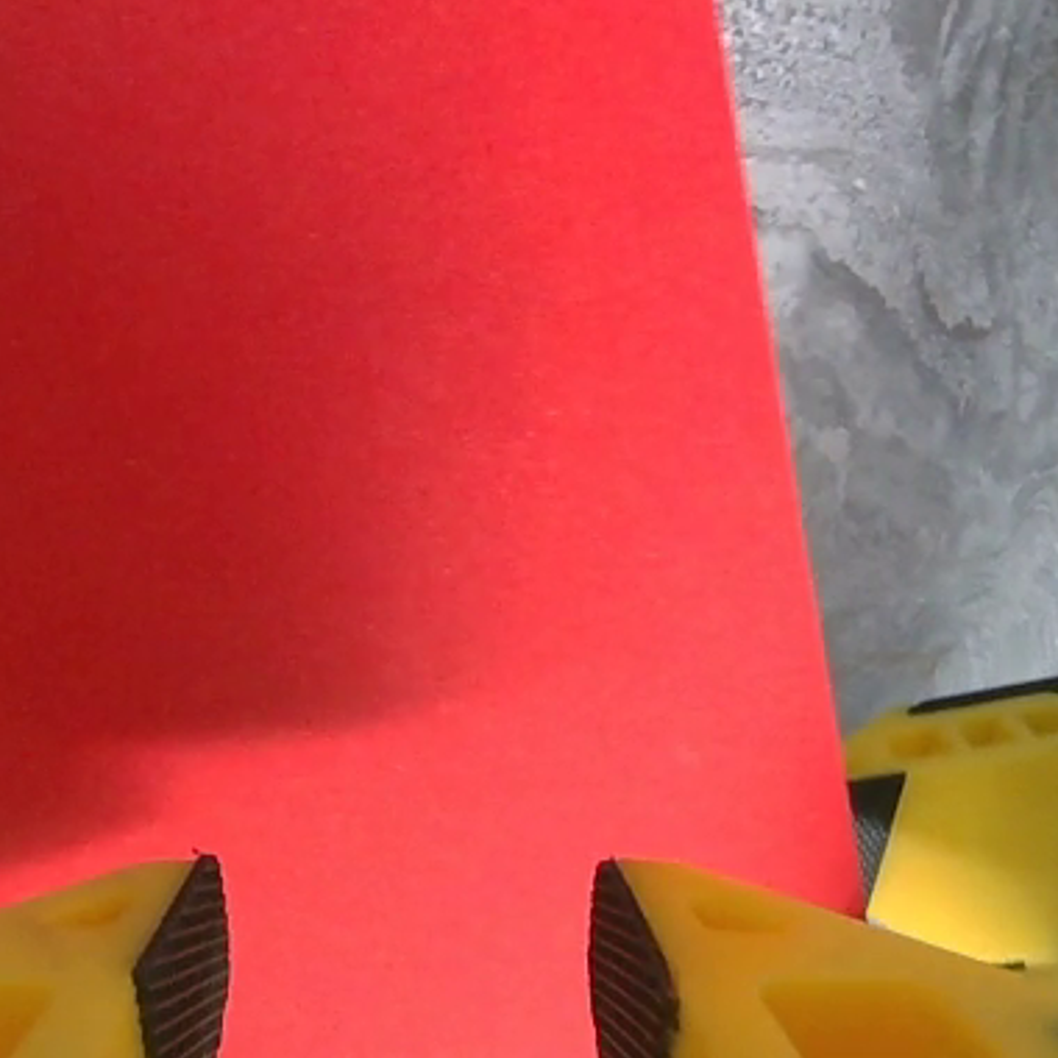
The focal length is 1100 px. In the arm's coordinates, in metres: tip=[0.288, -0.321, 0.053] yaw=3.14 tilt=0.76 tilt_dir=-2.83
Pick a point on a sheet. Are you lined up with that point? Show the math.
Sheet: pixel (215, 341)
Going straight down, the gripper lands at: (237, 807)
Offset right in the image ≈ -0.003 m
Offset up in the image ≈ 0.048 m
Image right, in the arm's axes = (cos(yaw), sin(yaw)) = (cos(3.14), sin(3.14)) = (-1.000, 0.002)
Image up, in the arm's axes = (-sin(yaw), cos(yaw)) = (-0.002, -1.000)
Move = offset right × image right + offset up × image up = -0.003 × (-1.000, 0.002) + 0.048 × (-0.002, -1.000) = (0.003, -0.048) m
New position = tip + move = (0.288, -0.321) + (0.003, -0.048) = (0.291, -0.369) m
Distance to move = √(0.003² + (-0.048)²) = 0.048 m
Lined up (within 0.02 m)? 0.048 ≥ 0.02, so no
